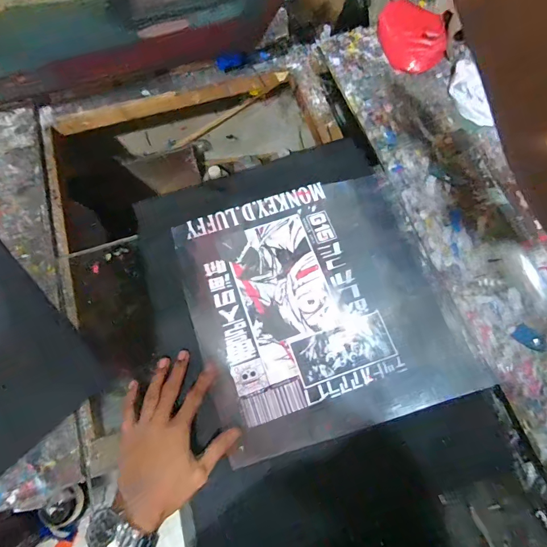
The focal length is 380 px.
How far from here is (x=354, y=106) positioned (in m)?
0.64

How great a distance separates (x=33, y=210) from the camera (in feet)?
1.88

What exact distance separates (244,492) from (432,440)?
9.53 inches

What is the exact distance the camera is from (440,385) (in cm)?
47.8

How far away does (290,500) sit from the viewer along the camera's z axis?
0.44m

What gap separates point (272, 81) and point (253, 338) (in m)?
0.48

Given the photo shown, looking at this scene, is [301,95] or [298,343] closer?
[298,343]

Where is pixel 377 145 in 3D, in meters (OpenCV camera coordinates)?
(0.169, -0.208, 0.615)

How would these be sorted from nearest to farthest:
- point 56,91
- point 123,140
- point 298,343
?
point 298,343 → point 56,91 → point 123,140

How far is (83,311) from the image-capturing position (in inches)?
20.63

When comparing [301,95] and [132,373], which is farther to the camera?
[301,95]

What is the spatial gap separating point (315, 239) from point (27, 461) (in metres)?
0.46

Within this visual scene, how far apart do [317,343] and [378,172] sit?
0.941 feet

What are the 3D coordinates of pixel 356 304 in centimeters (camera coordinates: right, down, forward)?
(11.3, 4.2, 51.5)

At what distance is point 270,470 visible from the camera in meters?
0.45

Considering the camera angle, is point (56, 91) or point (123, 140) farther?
point (123, 140)

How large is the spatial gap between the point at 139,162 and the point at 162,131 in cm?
10.0

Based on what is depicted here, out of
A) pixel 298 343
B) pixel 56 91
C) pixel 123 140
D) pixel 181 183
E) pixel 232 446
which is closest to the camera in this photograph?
pixel 232 446

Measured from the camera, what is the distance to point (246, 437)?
17.85 inches

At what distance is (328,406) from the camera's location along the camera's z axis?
0.47 meters

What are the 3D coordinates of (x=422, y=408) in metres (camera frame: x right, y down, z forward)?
(0.187, 0.169, 0.474)

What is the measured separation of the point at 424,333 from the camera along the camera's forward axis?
0.50 m

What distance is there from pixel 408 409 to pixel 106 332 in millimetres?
408
